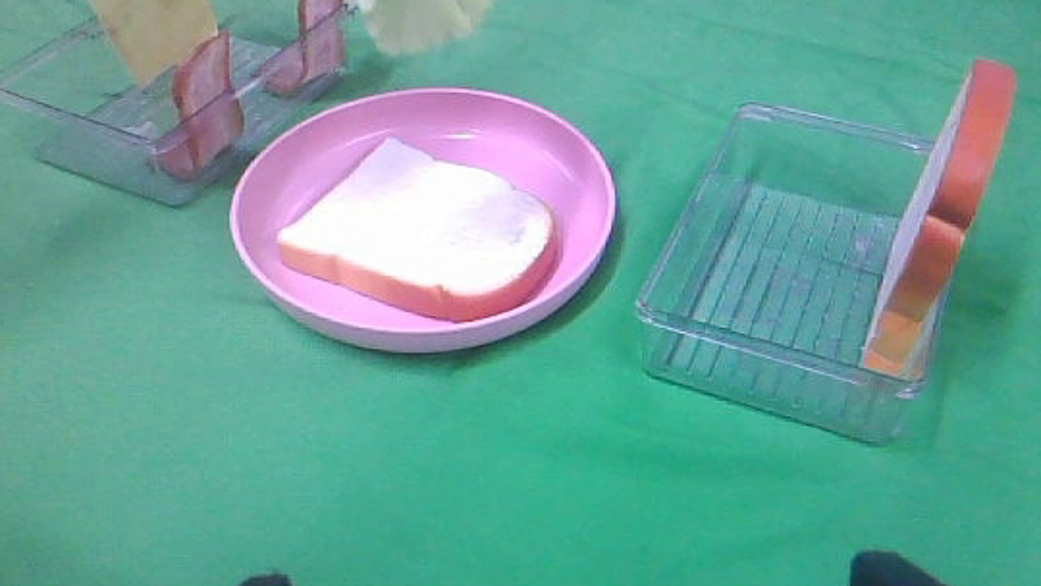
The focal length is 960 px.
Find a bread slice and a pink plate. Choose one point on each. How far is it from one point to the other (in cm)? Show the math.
Bread slice: at (436, 239), depth ≈ 50.1 cm
Pink plate: at (509, 135), depth ≈ 58.8 cm
Gap in the image plane ≈ 8.3 cm
Depth gap = 58.8 − 50.1 = 8.7 cm
Straight-line distance = √(gap in the image plane² + depth gap²) = √(8.3² + 8.7²) = 12.0 cm
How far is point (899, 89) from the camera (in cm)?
64.8
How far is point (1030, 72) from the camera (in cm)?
66.1
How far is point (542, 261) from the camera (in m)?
0.505
